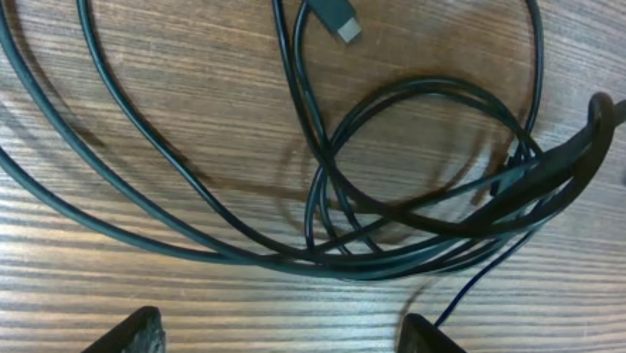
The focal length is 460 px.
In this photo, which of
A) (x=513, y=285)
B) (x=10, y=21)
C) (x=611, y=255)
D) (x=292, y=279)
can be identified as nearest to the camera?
(x=10, y=21)

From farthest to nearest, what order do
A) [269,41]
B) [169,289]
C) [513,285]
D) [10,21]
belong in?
[513,285] → [169,289] → [269,41] → [10,21]

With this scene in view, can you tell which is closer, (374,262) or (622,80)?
(374,262)

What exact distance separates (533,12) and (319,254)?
144 mm

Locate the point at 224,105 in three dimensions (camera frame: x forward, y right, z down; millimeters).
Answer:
(176, -35, -27)

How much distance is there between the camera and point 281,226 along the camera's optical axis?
0.21 metres

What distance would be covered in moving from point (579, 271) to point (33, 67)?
1.044 ft

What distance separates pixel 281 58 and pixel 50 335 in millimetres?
152

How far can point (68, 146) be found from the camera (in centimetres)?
16.2

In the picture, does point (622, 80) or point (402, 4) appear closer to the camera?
point (402, 4)

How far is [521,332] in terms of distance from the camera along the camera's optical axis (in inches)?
11.98

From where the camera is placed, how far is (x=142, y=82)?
162 millimetres

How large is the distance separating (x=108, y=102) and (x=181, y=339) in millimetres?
117

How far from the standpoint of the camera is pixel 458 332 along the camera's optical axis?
28.2cm

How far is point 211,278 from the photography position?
0.677 feet

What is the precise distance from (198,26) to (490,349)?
0.26 meters

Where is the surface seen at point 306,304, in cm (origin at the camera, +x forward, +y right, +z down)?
(23.1, -0.4, 6.4)

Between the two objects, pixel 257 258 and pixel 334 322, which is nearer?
pixel 257 258

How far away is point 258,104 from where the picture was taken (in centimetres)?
18.1

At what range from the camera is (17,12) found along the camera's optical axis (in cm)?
14.1

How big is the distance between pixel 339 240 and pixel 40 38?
5.77 inches

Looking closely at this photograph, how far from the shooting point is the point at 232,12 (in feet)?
0.54

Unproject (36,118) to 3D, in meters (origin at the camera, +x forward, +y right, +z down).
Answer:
(0.155, -0.097, -0.020)
